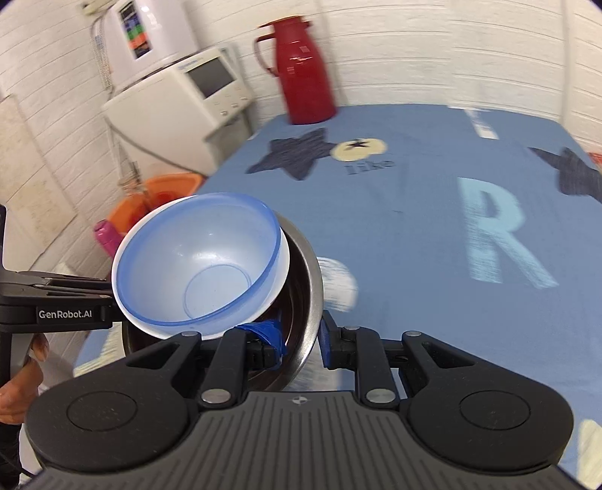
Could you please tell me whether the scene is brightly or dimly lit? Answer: The scene is brightly lit.
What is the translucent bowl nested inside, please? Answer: A white bowl
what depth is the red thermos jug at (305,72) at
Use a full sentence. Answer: The scene depth at the red thermos jug at (305,72) is 609 mm.
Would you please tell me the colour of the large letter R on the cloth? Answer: Light blue
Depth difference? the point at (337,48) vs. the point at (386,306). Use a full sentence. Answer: The extra depth of the point at (337,48) over the point at (386,306) is 343 mm.
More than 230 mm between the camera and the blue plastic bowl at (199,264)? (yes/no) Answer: no
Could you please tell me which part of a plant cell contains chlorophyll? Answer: The chloroplast
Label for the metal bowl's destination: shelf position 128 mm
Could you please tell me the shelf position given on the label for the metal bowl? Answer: The label gives a shelf position of 128 mm.
